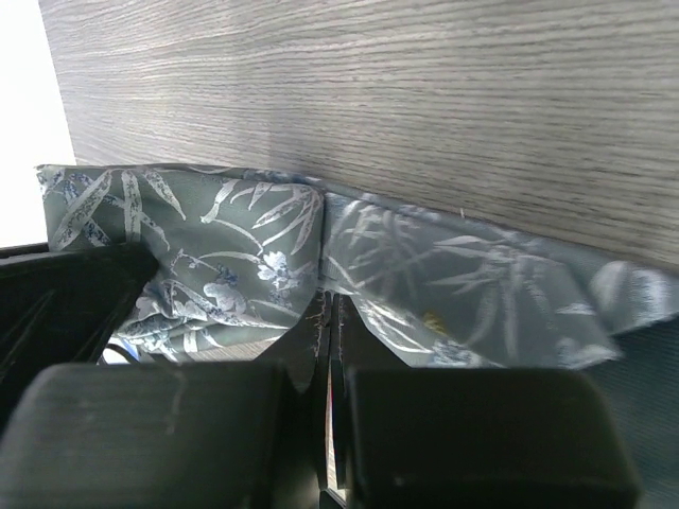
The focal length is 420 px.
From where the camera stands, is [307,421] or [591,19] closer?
[307,421]

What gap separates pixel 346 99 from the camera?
0.483ft

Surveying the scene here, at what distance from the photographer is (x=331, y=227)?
158 mm

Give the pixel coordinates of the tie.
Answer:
(234, 233)

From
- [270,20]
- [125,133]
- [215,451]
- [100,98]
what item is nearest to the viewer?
[215,451]

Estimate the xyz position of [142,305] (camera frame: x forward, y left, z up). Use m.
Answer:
(0.159, 0.076, -0.020)

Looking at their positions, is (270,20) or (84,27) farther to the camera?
(84,27)

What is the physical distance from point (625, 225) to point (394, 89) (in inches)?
3.00

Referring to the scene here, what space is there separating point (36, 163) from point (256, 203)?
47.7cm

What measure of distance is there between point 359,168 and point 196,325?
3.42 inches

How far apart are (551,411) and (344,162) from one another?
13.3 cm

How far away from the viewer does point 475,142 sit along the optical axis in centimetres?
11.7

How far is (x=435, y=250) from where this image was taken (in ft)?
0.42

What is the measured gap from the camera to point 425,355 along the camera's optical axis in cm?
13.5

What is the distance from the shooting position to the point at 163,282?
0.520 ft

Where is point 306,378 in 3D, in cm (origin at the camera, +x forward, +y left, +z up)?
(7.3, 0.6, -2.2)

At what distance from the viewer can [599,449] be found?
3.1cm

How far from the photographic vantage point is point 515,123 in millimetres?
108
